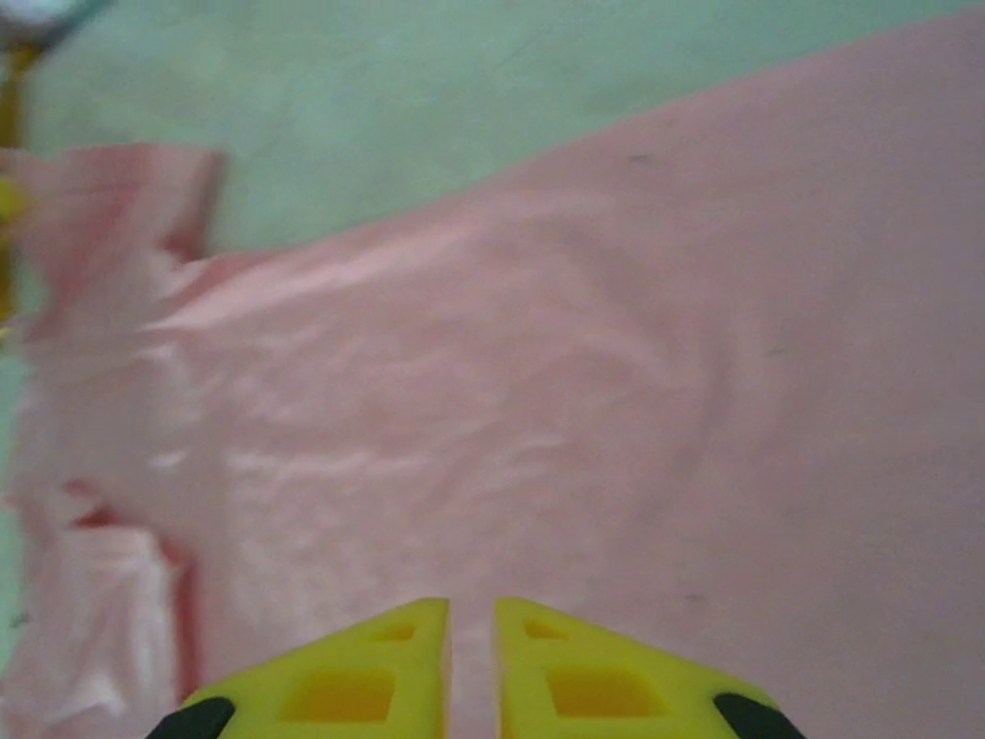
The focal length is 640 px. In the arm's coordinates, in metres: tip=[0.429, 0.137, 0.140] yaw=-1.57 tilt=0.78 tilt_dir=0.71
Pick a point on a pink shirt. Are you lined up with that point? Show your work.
Pink shirt: at (596, 357)
Where the gripper would land if it went straight down: (685, 537)
Gap right in the picture ≈ -0.027 m
Gap up in the picture ≈ 0.059 m
Picture right, in the arm's axes = (cos(yaw), sin(yaw)) = (cos(-1.57), sin(-1.57)) = (0.001, -1.000)
Picture up, in the arm's axes = (-sin(yaw), cos(yaw)) = (1.000, 0.001)
Move = gap right × picture right + gap up × picture up = -0.027 × (0.001, -1.000) + 0.059 × (1.000, 0.001) = (0.059, 0.027) m
Target = tip + move = (0.429, 0.137) + (0.059, 0.027) = (0.488, 0.164) m
Distance to move = √(0.059² + 0.027²) = 0.065 m
Lined up (within 0.02 m)? 0.065 ≥ 0.02, so no
